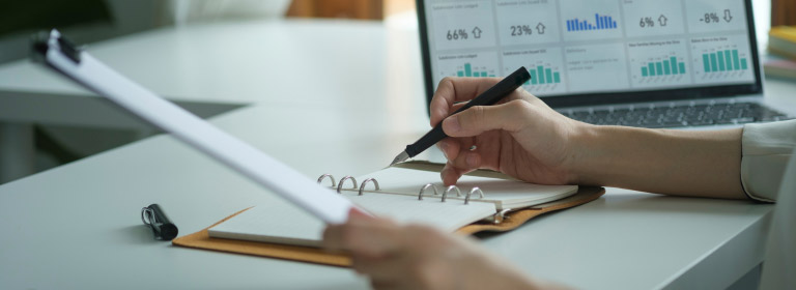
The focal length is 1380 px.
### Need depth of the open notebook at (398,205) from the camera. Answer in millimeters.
1019 mm or so.

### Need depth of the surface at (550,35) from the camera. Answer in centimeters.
Its depth is about 137.3 cm.

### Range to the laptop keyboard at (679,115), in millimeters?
About 1317 mm from the camera.

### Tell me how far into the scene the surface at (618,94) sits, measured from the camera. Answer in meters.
About 1.365 m from the camera.

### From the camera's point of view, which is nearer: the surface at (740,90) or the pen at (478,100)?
The pen at (478,100) is nearer.

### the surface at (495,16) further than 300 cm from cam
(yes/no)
no

